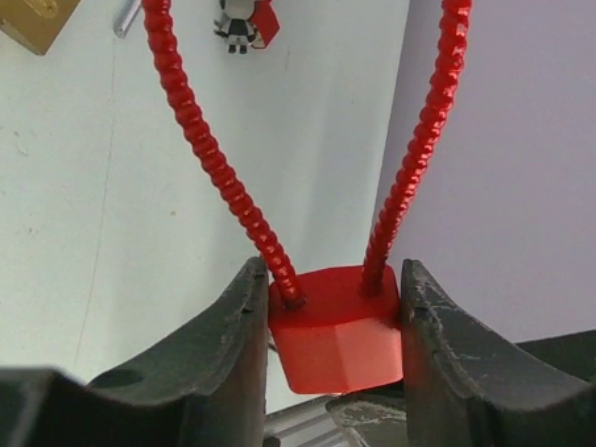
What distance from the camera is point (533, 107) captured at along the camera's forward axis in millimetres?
723

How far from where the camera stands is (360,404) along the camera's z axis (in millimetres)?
168

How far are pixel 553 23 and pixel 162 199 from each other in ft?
1.855

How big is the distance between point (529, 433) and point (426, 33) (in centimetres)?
82.7

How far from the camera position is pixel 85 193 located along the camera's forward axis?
42.1cm

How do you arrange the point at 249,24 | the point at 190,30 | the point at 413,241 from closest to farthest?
the point at 190,30 < the point at 249,24 < the point at 413,241

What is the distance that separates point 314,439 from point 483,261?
1.061ft

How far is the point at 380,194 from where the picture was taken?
2.589 ft

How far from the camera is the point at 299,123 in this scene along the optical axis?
2.017ft

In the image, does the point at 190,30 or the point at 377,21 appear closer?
the point at 190,30

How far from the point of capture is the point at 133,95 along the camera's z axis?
438 mm

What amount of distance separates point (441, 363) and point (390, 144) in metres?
0.736

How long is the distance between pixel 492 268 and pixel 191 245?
41.8 cm

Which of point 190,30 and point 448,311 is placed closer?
point 448,311

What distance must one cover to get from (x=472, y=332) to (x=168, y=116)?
41.2cm

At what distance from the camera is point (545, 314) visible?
69.6 cm

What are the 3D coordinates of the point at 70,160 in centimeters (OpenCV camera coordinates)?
(-15.7, -4.4, 40.8)

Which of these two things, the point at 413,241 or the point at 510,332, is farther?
the point at 413,241

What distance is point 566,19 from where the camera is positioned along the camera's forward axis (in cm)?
70.7

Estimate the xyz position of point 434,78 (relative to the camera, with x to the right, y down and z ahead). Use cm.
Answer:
(2.6, -2.7, 10.4)

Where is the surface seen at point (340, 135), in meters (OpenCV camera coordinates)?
(0.053, -0.107, 0.685)

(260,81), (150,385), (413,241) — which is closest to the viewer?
(150,385)

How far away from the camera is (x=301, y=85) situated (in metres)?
0.603
